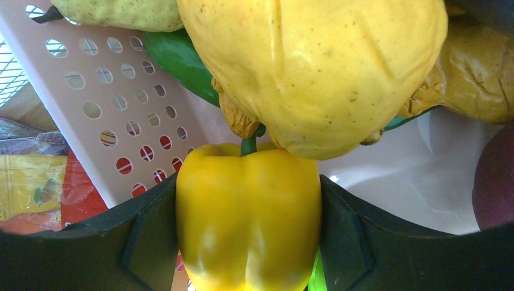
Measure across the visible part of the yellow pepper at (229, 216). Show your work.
Actual size ≈ 6.1 cm
Endpoints: (176, 216), (321, 216)
Size in pixels = 321 - 176 = 145 px
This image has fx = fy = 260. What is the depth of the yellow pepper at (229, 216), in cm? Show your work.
Depth = focal length · actual size / size in pixels = 260 · 6.1 / 145 = 10.9 cm
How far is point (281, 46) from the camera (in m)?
0.056
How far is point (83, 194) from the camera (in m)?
0.140
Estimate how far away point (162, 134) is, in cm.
15.1
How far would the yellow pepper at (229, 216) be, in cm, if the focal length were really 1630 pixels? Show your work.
Depth = focal length · actual size / size in pixels = 1630 · 6.1 / 145 = 68.6 cm
